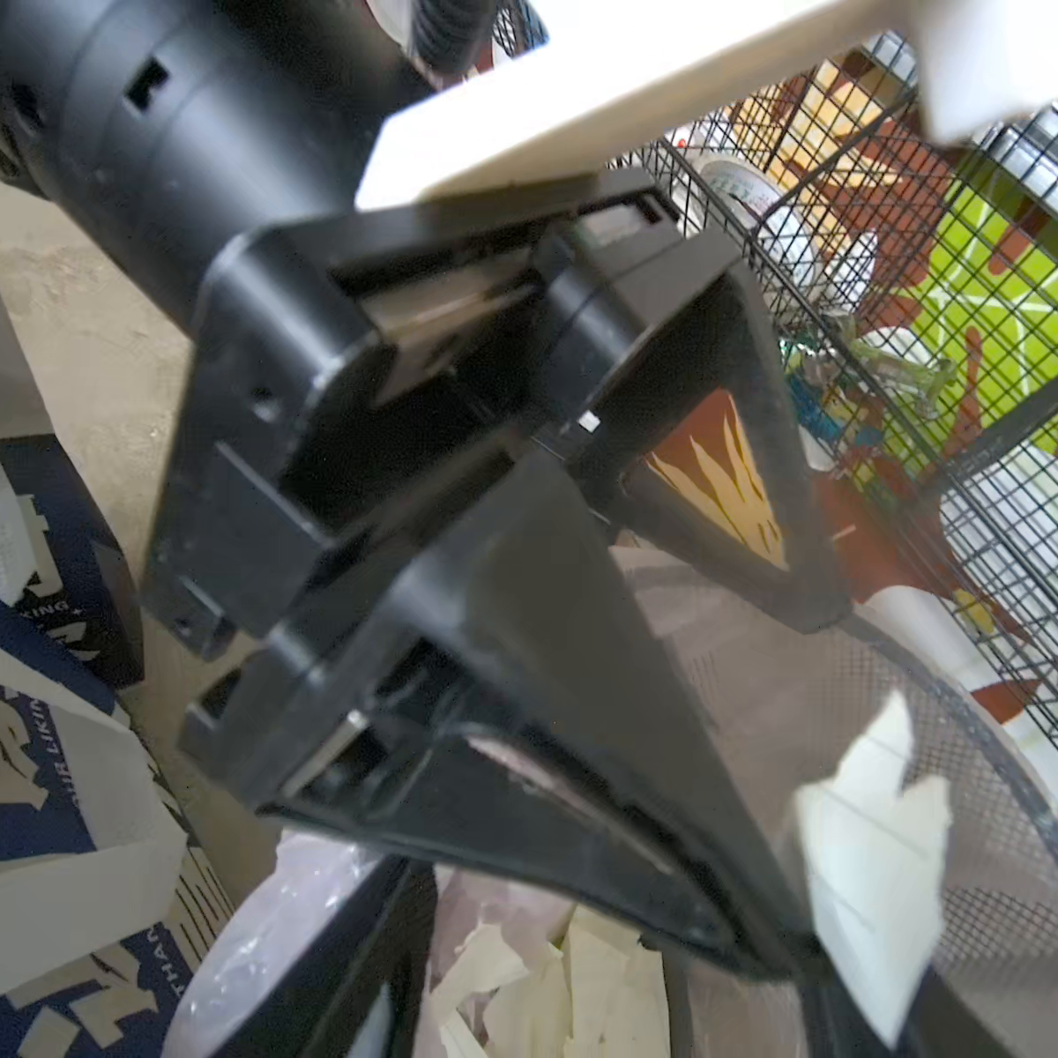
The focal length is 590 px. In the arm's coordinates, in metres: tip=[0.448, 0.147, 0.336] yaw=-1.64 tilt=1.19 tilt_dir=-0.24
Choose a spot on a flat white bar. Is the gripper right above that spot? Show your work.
Flat white bar: at (677, 82)
Spot straight below the gripper: (607, 866)
Offset right in the image ~ -0.027 m, after correcting for the viewing angle (in raw pixels, the point is right of the landing spot)
Offset up in the image ~ 0.050 m
Image right, in the arm's axes = (cos(yaw), sin(yaw)) = (cos(-1.64), sin(-1.64)) = (-0.069, -0.998)
Image up, in the arm's axes = (-sin(yaw), cos(yaw)) = (0.998, -0.069)
Move = offset right * image right + offset up * image up = -0.027 * (-0.069, -0.998) + 0.050 * (0.998, -0.069) = (0.052, 0.023) m
Target = tip + move = (0.448, 0.147) + (0.052, 0.023) = (0.500, 0.170) m
Length of the move = sqrt(0.052**2 + 0.023**2) = 0.057 m
Lined up (within 0.02 m)? 0.057 >= 0.02, so no
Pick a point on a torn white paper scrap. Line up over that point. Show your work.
Torn white paper scrap: at (873, 880)
Spot straight below the gripper: (607, 866)
Offset right in the image ~ 0.022 m
Offset up in the image ~ -0.005 m
Image right, in the arm's axes = (cos(yaw), sin(yaw)) = (cos(-1.64), sin(-1.64)) = (-0.069, -0.998)
Image up, in the arm's axes = (-sin(yaw), cos(yaw)) = (0.998, -0.069)
Move = offset right * image right + offset up * image up = 0.022 * (-0.069, -0.998) + (-0.005) * (0.998, -0.069) = (-0.007, -0.022) m
Target = tip + move = (0.448, 0.147) + (-0.007, -0.022) = (0.441, 0.125) m
Length of the move = sqrt((-0.007)**2 + (-0.022)**2) = 0.023 m
Lined up already (within 0.02 m)? 0.023 >= 0.02, so no
